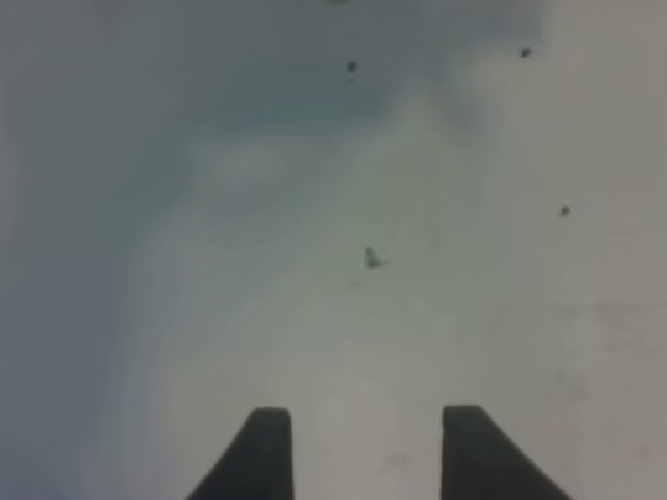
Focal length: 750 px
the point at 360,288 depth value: 27.0 centimeters.
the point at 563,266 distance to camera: 27.0 centimeters.
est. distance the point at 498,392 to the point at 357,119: 11.4 centimeters.
